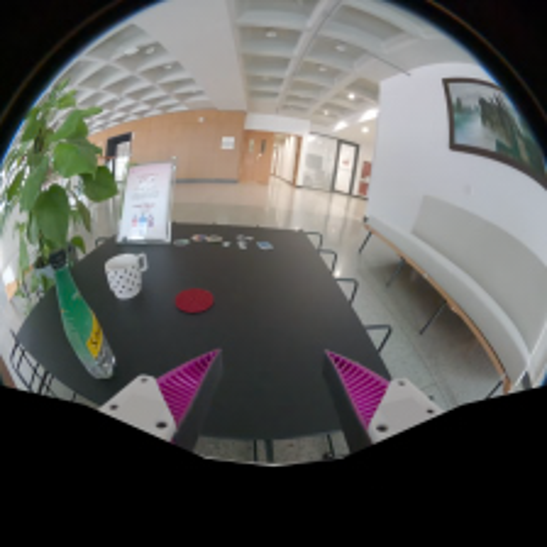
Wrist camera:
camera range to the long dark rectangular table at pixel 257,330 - 40.4 centimetres
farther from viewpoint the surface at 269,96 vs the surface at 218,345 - The surface at 269,96
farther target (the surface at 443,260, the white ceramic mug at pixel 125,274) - The surface at 443,260
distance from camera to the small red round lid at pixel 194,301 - 45.3 centimetres
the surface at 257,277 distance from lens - 59.8 centimetres
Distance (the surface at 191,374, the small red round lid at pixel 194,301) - 36.6 centimetres
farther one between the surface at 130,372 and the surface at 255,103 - The surface at 255,103
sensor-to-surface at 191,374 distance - 11.0 centimetres
